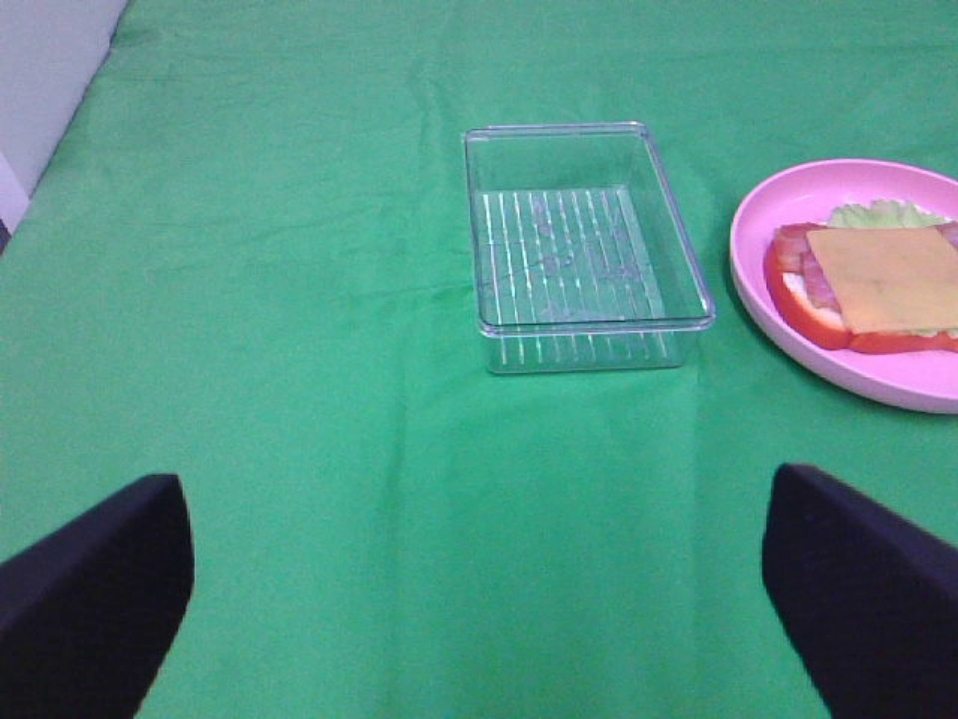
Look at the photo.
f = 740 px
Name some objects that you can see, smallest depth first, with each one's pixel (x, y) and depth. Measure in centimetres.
- pink plate: [921, 381], 43.6 cm
- sandwich: [880, 277], 46.1 cm
- clear plastic container: [584, 258], 51.0 cm

